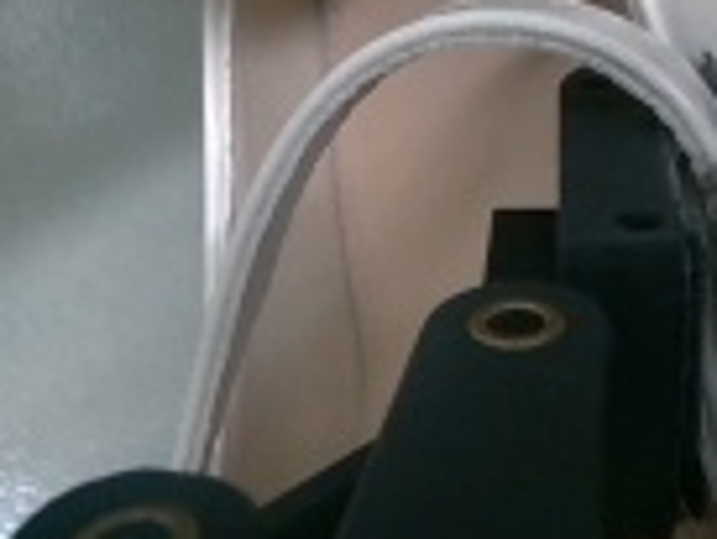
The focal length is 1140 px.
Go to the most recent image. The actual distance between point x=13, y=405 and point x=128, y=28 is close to 7.1 cm.
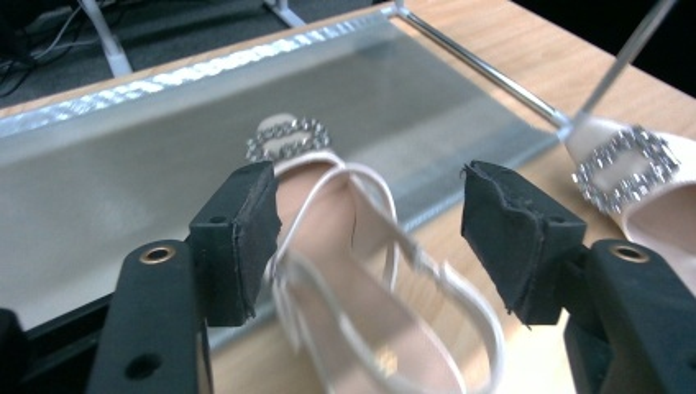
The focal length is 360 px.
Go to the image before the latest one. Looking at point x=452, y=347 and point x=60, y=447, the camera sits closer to point x=452, y=347.
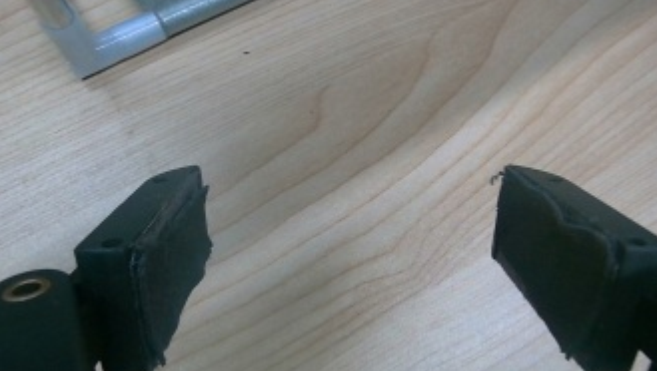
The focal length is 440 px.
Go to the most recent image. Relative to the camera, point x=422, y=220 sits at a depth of 16.0 cm.
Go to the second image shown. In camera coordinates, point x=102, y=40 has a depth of 139.8 cm.
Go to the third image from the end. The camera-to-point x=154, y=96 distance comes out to 21.7 cm.
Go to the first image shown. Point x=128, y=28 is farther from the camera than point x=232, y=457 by 5.0 cm.
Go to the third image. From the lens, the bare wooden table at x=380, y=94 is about 17.3 cm away.
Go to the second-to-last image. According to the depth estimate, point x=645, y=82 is 39.7 cm from the camera.
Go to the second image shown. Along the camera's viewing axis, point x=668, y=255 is 26.2 cm out.
